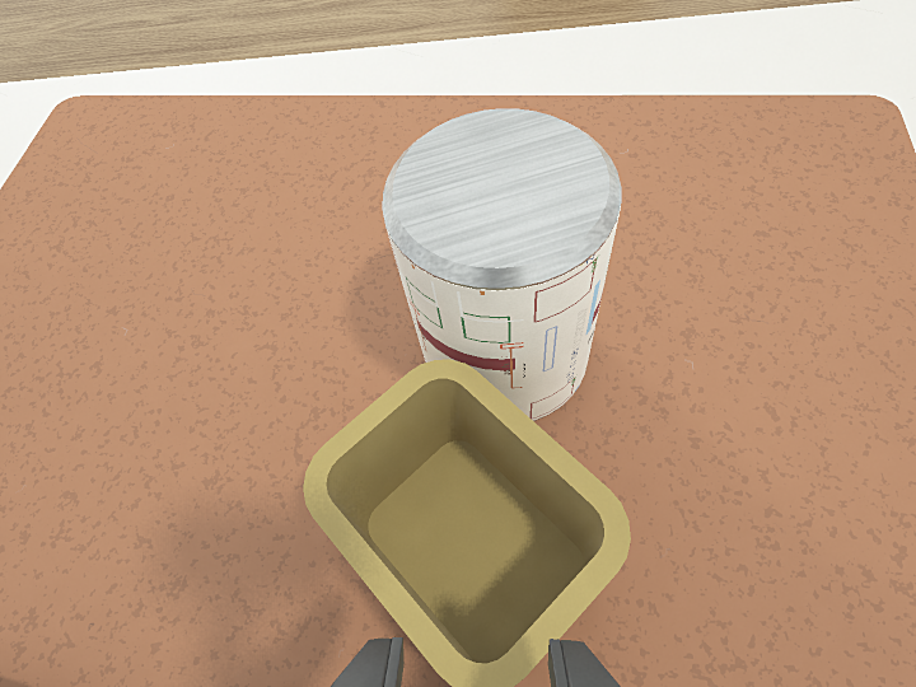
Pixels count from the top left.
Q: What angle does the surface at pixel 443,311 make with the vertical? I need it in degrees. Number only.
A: 0
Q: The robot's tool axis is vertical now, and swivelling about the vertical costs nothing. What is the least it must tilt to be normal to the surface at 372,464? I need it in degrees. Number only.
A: 90
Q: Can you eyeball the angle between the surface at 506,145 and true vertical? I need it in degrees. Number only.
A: 90
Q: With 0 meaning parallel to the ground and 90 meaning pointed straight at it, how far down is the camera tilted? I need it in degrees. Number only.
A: 60
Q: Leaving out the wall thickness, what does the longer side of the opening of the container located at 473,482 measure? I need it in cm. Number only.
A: 7.5
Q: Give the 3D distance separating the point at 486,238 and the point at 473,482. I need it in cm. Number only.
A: 11.1
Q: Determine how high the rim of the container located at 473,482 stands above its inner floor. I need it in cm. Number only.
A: 5.9
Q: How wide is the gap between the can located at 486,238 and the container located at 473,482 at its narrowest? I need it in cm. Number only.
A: 0.4
